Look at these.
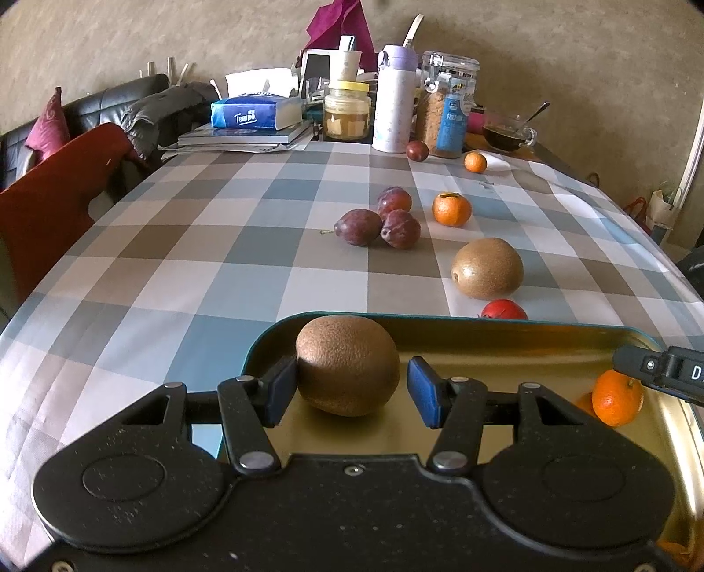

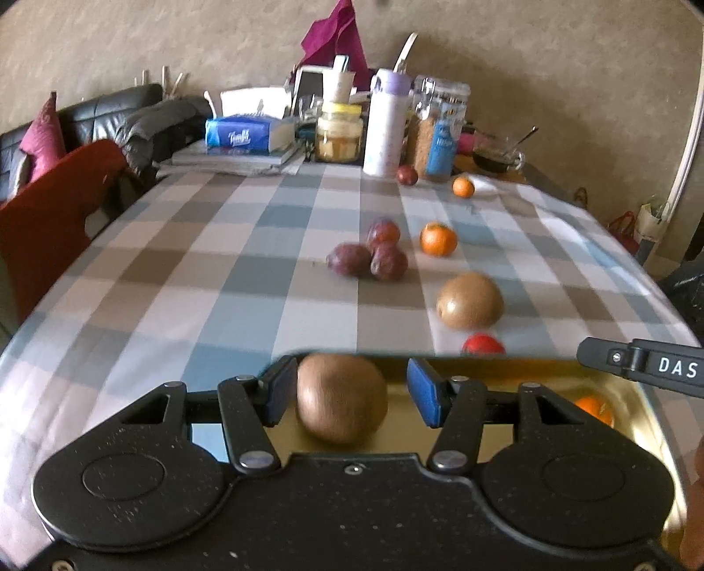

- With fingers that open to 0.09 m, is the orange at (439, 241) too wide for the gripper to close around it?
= Nope
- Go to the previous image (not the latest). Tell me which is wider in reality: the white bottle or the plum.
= white bottle
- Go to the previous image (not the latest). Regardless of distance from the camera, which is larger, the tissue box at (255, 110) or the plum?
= tissue box
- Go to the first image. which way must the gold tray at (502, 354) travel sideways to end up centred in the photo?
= left
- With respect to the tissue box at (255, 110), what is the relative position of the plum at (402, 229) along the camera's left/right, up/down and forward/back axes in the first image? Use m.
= right 0.228, then down 0.281, then back 0.248
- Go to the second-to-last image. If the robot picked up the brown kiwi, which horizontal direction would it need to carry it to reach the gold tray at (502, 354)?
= right
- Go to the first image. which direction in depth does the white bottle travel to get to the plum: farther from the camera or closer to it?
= closer
